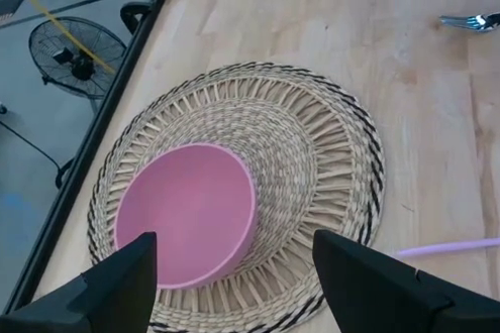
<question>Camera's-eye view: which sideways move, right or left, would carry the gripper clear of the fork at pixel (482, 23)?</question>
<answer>left</answer>
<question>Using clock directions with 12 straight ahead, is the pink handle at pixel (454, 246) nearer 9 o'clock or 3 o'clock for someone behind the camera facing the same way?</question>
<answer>3 o'clock</answer>
